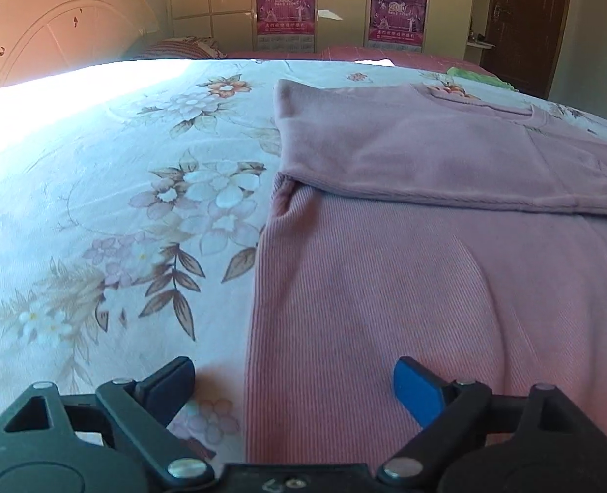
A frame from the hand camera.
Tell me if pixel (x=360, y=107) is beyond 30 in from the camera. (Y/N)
N.
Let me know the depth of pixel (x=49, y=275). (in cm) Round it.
Looks like 18 cm.
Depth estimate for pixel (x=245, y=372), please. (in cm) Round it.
Estimated at 14 cm.
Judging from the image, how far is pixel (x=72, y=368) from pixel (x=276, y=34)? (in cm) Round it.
254 cm
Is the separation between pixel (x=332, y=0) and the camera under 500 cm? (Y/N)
Y.
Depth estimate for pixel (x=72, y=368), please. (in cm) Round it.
I'd estimate 14 cm.
